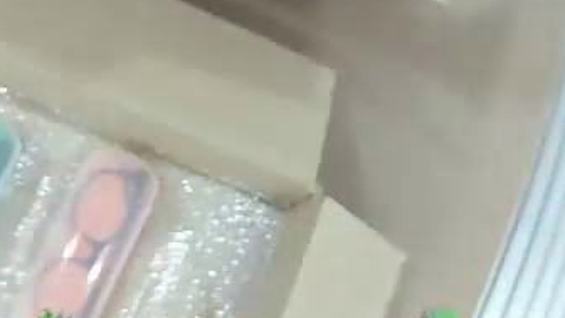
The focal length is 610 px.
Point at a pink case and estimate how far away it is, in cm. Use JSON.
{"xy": [96, 229], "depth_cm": 47.2}
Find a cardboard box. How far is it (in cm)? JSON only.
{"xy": [163, 78], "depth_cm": 44.0}
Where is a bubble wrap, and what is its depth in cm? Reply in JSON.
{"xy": [200, 254], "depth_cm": 47.7}
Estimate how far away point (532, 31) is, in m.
0.562
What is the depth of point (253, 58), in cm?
45.4
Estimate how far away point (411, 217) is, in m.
0.507
